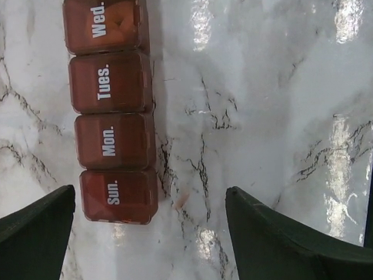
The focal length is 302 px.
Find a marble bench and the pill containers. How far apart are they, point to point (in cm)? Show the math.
Marble bench: pixel (277, 84), depth ≈ 14.4 cm
Pill containers: pixel (110, 122), depth ≈ 14.7 cm
Difference across the image ≈ 8.2 cm
Depth difference = 14.7 − 14.4 = 0.3 cm
Total distance = √(difference across the image² + depth difference²) = √(8.2² + 0.3²) = 8.2 cm
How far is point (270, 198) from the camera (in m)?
0.15
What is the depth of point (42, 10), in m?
0.17
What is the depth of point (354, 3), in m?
0.13
